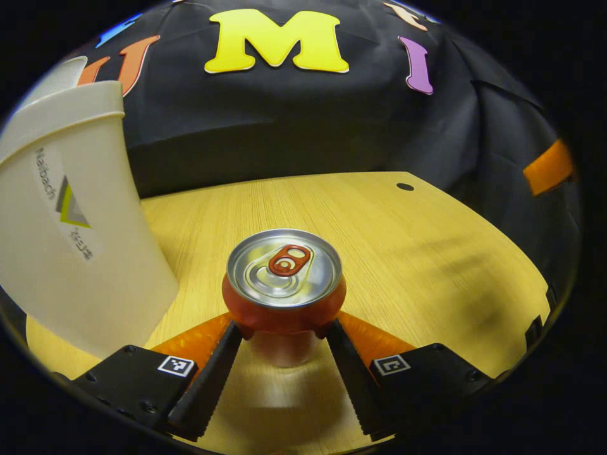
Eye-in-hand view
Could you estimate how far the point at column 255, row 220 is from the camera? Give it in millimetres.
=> 360 millimetres
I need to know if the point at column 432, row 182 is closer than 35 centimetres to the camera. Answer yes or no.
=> no
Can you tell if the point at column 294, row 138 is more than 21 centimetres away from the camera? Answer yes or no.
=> yes
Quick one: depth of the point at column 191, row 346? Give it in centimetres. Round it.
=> 8 centimetres
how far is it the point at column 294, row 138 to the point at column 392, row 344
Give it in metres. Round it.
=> 0.48 metres
